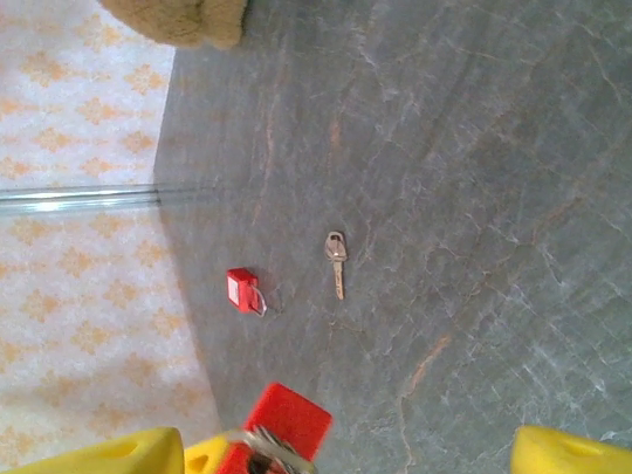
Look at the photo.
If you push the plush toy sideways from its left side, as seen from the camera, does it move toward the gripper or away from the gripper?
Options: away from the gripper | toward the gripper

toward the gripper

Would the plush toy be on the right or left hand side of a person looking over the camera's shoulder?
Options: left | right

left

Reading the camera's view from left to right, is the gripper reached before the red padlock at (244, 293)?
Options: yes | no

no

